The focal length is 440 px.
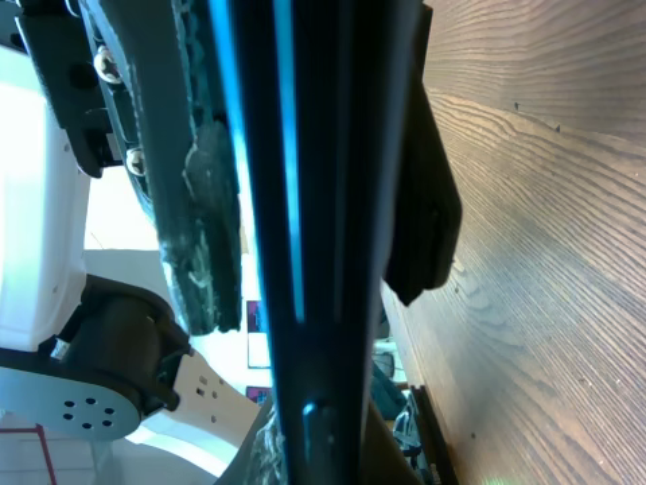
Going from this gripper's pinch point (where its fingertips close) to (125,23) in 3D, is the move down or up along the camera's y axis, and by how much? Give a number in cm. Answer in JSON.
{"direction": "up", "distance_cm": 6.2}

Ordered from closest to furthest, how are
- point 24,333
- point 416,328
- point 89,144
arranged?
point 89,144
point 24,333
point 416,328

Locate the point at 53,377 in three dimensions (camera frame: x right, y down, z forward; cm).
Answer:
(-16.1, 8.1, 26.4)

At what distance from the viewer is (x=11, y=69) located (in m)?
0.18

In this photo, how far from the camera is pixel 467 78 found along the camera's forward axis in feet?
1.43

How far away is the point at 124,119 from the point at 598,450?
0.28 meters

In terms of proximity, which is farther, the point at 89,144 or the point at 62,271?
the point at 62,271

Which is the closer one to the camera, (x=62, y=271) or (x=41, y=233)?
(x=41, y=233)

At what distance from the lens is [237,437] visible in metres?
0.35

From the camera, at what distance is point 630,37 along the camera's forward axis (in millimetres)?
223

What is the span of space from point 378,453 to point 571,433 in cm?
25.9

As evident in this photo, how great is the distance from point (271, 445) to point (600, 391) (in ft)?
0.80

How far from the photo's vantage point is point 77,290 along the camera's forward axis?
0.30m

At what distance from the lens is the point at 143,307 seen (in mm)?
333

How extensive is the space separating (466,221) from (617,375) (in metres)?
0.23

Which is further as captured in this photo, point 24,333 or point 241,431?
point 241,431

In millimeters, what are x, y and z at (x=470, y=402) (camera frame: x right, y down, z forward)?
(140, 151, 409)

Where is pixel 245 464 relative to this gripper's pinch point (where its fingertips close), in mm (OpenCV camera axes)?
(-13, -4, -35)

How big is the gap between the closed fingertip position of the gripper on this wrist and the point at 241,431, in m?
0.29

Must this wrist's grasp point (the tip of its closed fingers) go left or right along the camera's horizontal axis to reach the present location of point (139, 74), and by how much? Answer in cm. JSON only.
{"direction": "left", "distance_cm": 2.6}

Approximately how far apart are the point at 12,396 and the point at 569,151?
377mm

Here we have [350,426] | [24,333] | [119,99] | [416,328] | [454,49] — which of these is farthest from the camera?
[416,328]

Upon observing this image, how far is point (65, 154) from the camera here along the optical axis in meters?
0.21

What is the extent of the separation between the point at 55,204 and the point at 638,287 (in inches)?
11.73

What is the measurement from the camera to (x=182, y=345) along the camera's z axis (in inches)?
13.54

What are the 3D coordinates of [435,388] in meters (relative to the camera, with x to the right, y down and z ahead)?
(0.131, 0.170, 0.505)

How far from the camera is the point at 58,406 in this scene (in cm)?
27.5
